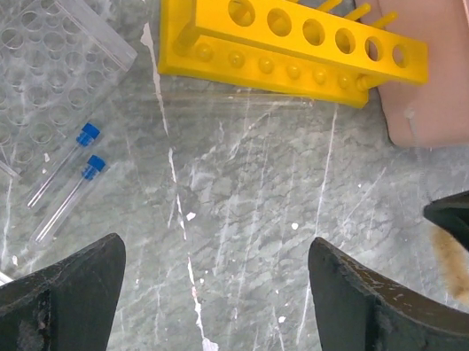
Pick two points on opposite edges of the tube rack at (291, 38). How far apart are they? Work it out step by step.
Physical span ≈ 24.9 cm
Edge pixels: (160, 15), (428, 62)
Span in the image = √((428 − 160)² + (62 − 15)²) = 272 px
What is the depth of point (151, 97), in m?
0.338
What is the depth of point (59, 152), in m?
0.306
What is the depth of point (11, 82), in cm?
29.2
